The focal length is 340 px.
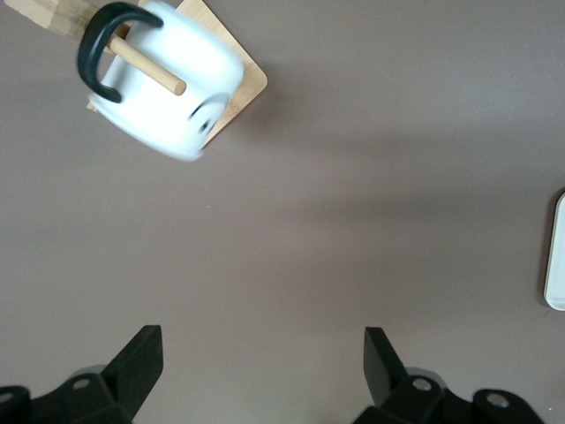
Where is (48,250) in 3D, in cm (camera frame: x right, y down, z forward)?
(-40.8, 6.0, 58.4)

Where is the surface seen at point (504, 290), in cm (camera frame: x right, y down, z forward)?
(38.5, 13.1, 59.6)

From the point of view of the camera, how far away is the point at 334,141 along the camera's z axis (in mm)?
533

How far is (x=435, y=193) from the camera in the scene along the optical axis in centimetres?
55.2

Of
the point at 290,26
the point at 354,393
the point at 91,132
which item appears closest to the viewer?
the point at 290,26

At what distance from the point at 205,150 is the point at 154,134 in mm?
300

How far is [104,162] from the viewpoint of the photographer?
54.4 cm

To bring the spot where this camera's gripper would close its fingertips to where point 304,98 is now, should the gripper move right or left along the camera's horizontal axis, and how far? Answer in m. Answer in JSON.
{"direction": "right", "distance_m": 0.039}

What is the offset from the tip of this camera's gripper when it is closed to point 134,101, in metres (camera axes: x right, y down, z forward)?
(-0.092, -0.140, 0.068)

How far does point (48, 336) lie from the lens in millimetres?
628

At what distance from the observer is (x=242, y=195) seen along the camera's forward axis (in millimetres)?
556

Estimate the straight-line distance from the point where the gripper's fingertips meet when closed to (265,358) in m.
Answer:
0.514

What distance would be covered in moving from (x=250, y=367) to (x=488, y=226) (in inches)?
19.30

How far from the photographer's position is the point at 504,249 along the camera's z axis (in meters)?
0.576

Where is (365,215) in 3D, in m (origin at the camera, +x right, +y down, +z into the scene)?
(0.132, -0.001, 0.563)

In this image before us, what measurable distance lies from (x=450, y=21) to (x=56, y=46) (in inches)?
22.62

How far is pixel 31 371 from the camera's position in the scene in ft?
2.123

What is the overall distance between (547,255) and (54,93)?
84.2 centimetres

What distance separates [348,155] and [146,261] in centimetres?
38.3

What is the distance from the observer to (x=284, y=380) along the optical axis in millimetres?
648

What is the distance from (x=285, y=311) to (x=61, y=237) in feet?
1.331

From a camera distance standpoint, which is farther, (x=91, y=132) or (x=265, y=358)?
(x=265, y=358)

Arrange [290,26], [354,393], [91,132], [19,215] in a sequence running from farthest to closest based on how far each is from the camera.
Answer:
[354,393], [19,215], [91,132], [290,26]

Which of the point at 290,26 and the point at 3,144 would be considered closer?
the point at 290,26

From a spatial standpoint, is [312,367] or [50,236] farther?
[312,367]

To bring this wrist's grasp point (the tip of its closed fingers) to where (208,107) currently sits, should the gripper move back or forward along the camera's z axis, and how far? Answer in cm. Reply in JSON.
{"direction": "forward", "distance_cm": 8.6}

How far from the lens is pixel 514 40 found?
1.614ft
